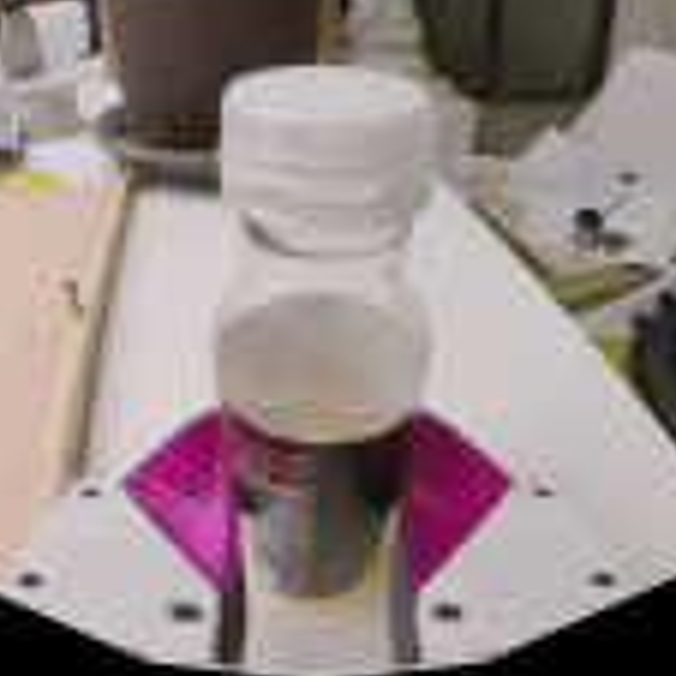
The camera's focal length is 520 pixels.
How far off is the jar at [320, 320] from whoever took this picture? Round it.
9 cm

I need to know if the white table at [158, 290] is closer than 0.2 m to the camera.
No

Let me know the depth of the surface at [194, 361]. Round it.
30 cm

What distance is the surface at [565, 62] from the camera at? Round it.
311 cm

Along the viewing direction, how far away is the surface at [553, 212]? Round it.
100 cm

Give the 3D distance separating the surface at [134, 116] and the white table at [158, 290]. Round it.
24 cm

